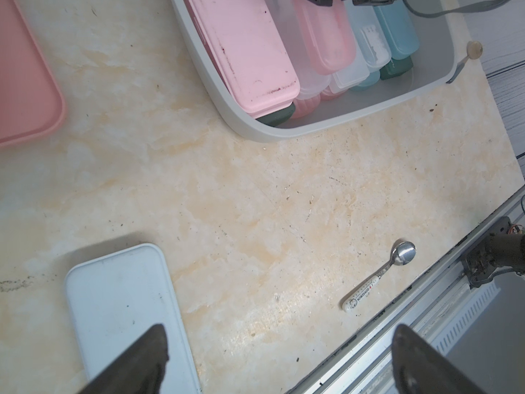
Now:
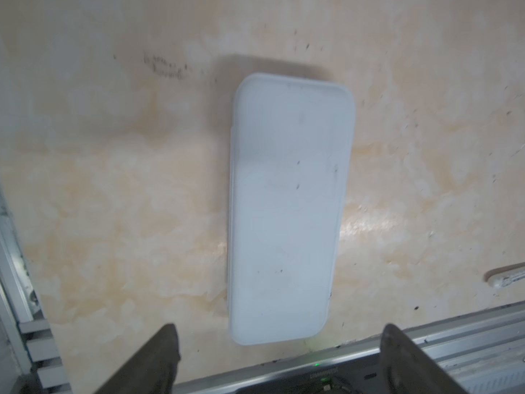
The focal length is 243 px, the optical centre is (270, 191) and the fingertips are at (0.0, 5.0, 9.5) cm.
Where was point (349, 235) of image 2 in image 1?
[209, 331]
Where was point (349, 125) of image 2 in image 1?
[159, 264]
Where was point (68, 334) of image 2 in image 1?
out of view
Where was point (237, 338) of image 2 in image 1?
out of view
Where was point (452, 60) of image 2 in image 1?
[230, 188]
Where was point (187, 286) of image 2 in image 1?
out of view
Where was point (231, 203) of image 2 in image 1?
[83, 358]
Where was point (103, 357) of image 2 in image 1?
out of view
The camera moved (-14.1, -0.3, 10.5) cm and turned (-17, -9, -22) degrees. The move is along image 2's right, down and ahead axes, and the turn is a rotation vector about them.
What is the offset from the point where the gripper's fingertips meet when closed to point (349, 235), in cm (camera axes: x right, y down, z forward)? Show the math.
Match in image 1: (209, 331)
Lens distortion: small
Without the rotation = (209, 331) rotated by (17, 9, 22) degrees = (223, 224)
Parallax in x = 223 - 349 = -126 px
Pixels from centre = 223 - 270 = -47 px
Depth = (focal length · move right - pixels from centre · move ahead) / parallax = (243 · (-14.1) - (-47) · 10.5) / (-126) = (-3426.3 - (-493.5)) / (-126) = -2932.8 / (-126) = 23.3 cm
Right of the camera ≈ 7.5 cm
Down from the camera ≈ 3.9 cm
Offset = (right, down, depth) - fingertips = (7.5, 3.9, 23.3) - (0.0, 5.0, 9.5) = (7.5, -1.1, 13.8) cm
Between the fingers? no
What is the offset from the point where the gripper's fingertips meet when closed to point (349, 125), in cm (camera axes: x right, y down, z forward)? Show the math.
Match in image 1: (159, 264)
Lens distortion: small
Without the rotation = (159, 264) rotated by (17, 9, 22) degrees = (199, 154)
Parallax in x = 199 - 349 = -150 px
Pixels from centre = 199 - 270 = -71 px
Depth = (focal length · move right - pixels from centre · move ahead) / parallax = (243 · (-14.1) - (-71) · 10.5) / (-150) = (-3426.3 - (-745.5)) / (-150) = -2680.8 / (-150) = 17.9 cm
Right of the camera ≈ 5.8 cm
Down from the camera ≈ -4.6 cm
Offset = (right, down, depth) - fingertips = (5.8, -4.6, 17.9) - (0.0, 5.0, 9.5) = (5.8, -9.6, 8.4) cm
Between the fingers? no
